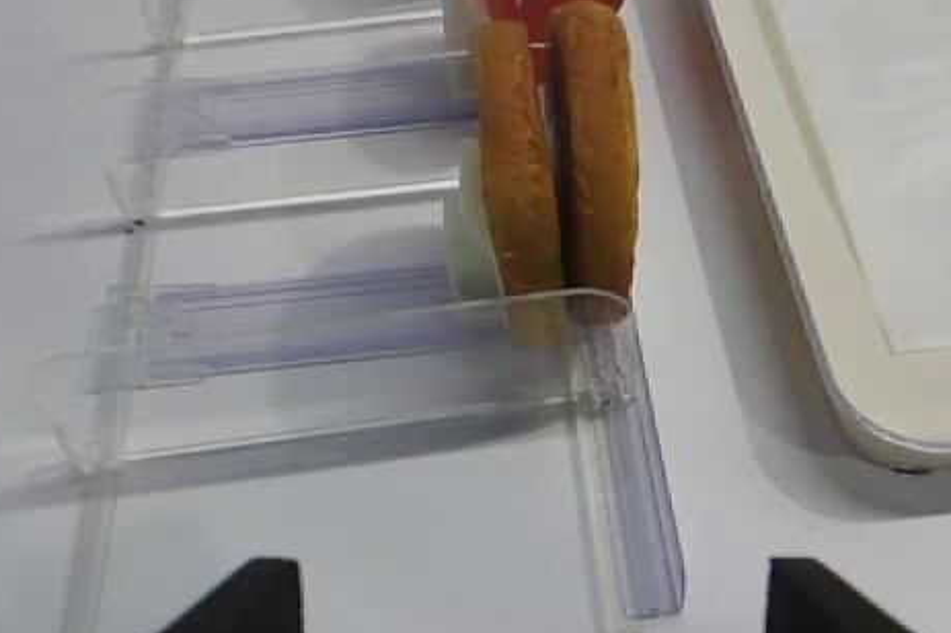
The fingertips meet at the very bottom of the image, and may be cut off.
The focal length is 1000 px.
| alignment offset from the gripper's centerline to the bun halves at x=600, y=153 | 2 cm right, then 3 cm up |
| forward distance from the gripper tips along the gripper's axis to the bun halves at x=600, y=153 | 17 cm |
